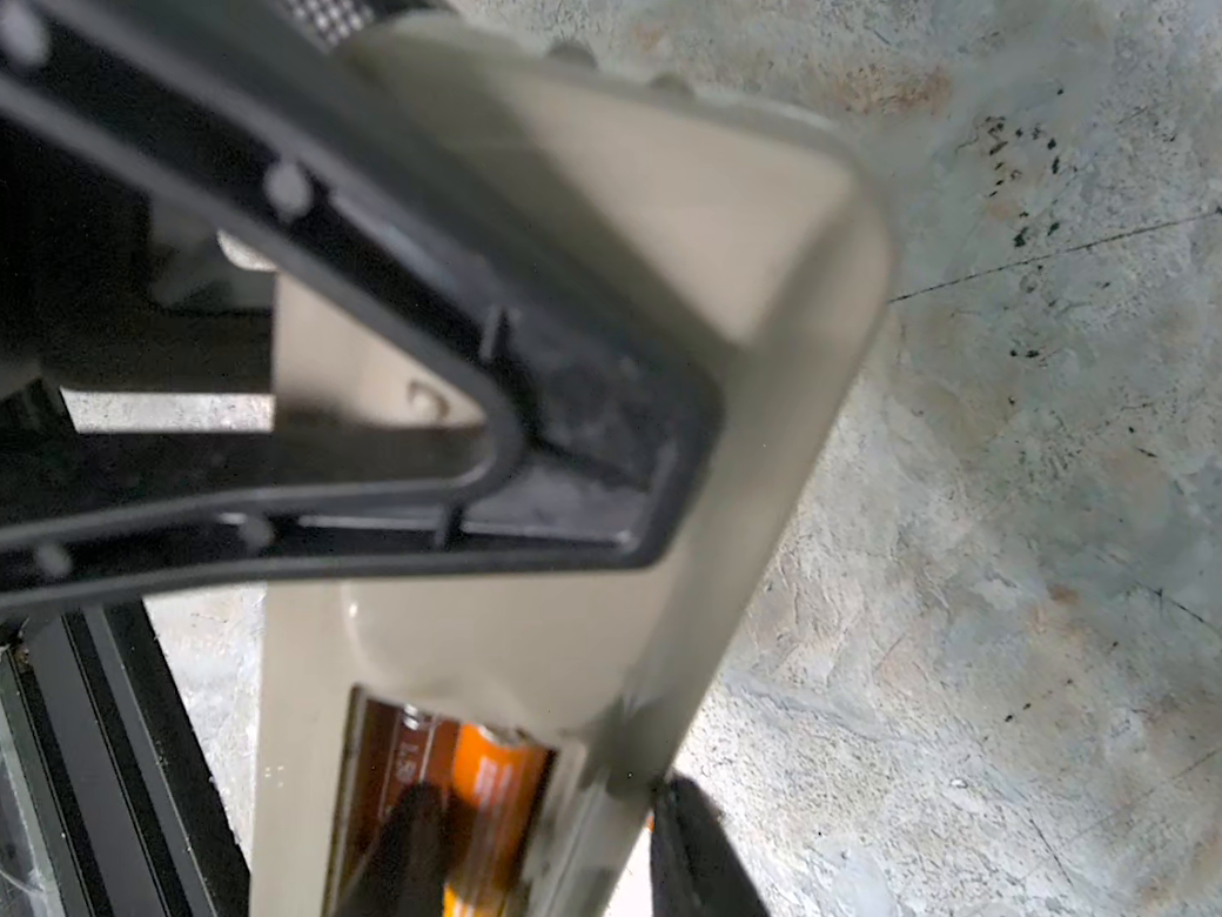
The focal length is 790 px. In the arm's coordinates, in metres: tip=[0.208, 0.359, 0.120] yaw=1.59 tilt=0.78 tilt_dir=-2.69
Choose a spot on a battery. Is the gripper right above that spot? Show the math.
Battery: pixel (482, 814)
Spot straight below the gripper: (536, 825)
Offset right in the image ≈ -0.003 m
Offset up in the image ≈ 0.003 m
Image right, in the arm's axes = (cos(yaw), sin(yaw)) = (cos(1.59), sin(1.59)) = (-0.019, 1.000)
Image up, in the arm's axes = (-sin(yaw), cos(yaw)) = (-1.000, -0.019)
Move = offset right * image right + offset up * image up = -0.003 * (-0.019, 1.000) + 0.003 * (-1.000, -0.019) = (-0.003, -0.003) m
Goal = tip + move = (0.208, 0.359) + (-0.003, -0.003) = (0.205, 0.356) m
Length of the move = sqrt((-0.003)^2 + (-0.003)^2) = 0.004 m
Lined up (within 0.02 m)? 0.004 < 0.02, so yes
